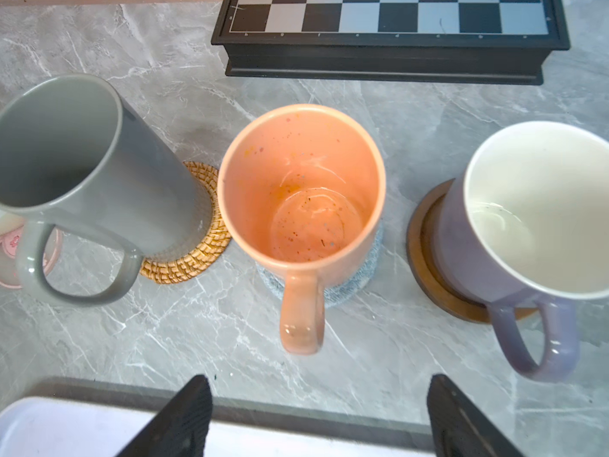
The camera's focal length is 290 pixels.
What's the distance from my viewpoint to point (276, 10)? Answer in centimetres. It's about 28.5 cm away.
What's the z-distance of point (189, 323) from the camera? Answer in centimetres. The depth is 24.1 cm.
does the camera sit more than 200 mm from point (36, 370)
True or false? True
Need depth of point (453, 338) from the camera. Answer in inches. Point (453, 338) sits about 8.2 in away.
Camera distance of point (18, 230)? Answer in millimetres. Close to 292 mm.
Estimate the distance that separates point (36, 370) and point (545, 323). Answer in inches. It's about 14.0 in.
